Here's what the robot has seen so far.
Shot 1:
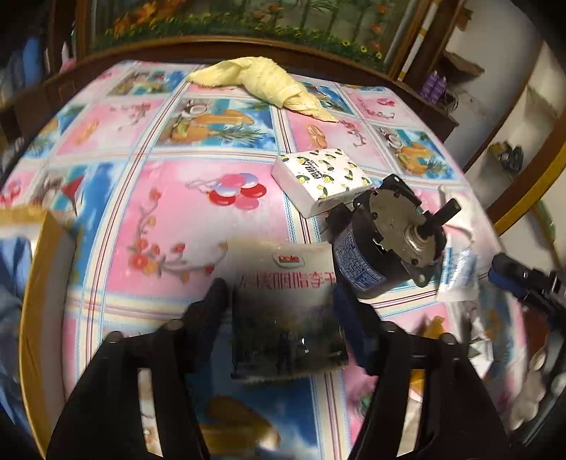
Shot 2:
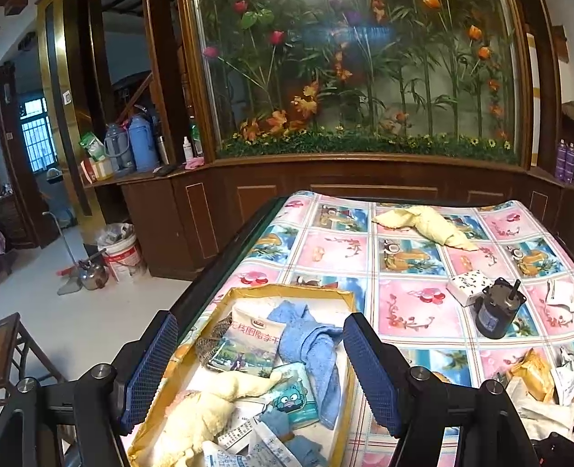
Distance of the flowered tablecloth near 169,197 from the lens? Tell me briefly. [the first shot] 6.0 inches, roughly.
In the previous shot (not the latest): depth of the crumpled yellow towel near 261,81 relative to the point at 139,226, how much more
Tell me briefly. 4.4 inches behind.
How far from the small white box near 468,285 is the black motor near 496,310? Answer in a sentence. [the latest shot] My estimate is 3.4 inches.
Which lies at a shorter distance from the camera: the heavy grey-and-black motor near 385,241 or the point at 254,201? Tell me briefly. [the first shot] Should be the heavy grey-and-black motor near 385,241.
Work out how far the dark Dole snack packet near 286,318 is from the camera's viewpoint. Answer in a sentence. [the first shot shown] That's 4.2 inches.
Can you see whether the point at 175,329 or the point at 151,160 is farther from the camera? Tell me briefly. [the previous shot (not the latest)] The point at 151,160, by depth.
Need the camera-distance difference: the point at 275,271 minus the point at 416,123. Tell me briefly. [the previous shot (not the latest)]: Something like -8.6 inches.
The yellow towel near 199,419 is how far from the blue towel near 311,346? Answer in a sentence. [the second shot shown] I'd say 5.5 inches.
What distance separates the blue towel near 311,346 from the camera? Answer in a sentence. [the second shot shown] It's roughly 11.2 inches from the lens.
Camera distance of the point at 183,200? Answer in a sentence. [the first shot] It's 6.1 inches away.
